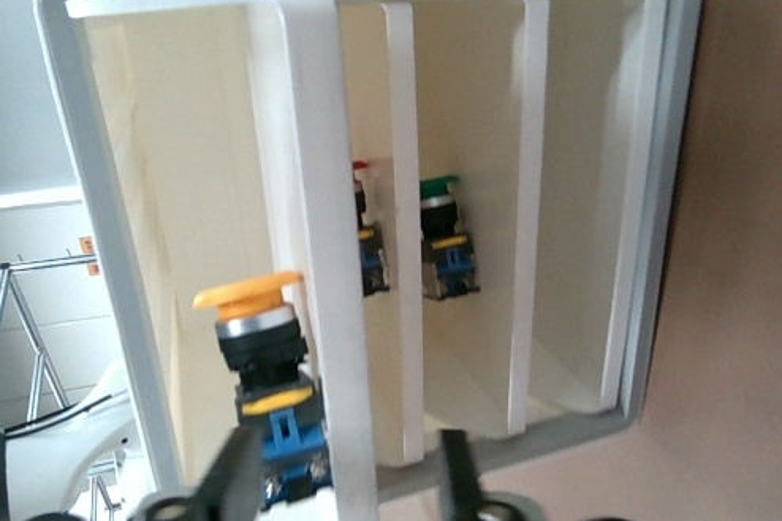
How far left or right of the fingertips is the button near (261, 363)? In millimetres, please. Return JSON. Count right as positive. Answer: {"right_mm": -34}
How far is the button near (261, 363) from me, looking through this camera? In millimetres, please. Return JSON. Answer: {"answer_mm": 223}
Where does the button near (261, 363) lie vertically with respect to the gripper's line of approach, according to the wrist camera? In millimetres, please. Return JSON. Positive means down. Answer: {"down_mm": -16}
